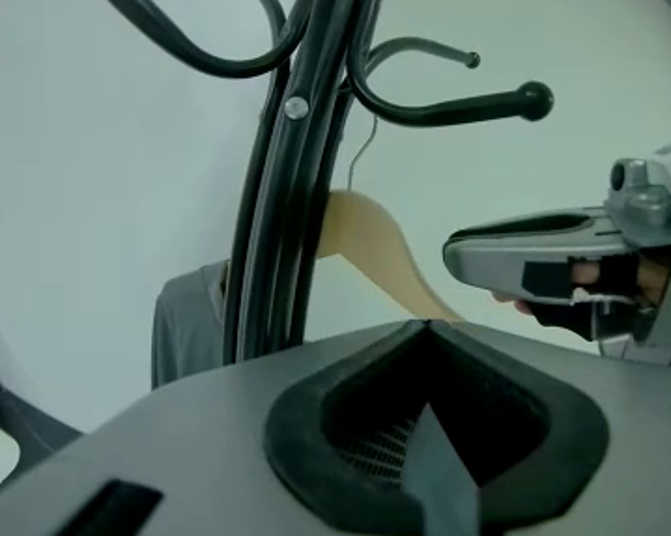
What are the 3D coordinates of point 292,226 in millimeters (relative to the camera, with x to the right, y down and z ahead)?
(-23, -21, 154)

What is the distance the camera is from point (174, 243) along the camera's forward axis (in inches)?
19.39

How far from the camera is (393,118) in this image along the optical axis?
13.5 cm

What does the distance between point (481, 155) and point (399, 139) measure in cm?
21.4

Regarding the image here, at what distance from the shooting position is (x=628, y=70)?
46.8 centimetres

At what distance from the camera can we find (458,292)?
2.174 feet

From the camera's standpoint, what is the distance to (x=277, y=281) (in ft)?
0.54

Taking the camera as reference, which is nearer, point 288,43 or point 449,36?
point 288,43

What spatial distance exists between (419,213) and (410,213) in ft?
0.07

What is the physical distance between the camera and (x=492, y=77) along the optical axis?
1.706ft

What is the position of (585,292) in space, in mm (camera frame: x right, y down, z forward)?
(119, 20, 106)

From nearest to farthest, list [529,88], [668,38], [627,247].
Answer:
[627,247], [529,88], [668,38]

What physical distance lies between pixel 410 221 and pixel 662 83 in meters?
1.27

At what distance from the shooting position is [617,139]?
1.784 ft

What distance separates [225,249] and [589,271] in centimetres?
49.3

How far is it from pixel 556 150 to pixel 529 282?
73.7 cm

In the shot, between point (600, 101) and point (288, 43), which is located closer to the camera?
point (288, 43)

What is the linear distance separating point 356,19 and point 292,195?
103 millimetres

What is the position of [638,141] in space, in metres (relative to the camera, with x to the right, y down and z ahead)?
(1.033, -0.387, 0.540)

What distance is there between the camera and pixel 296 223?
15.3cm

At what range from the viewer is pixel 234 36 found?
394 millimetres

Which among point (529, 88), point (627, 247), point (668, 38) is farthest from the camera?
point (668, 38)

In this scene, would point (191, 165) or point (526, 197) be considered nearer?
point (191, 165)
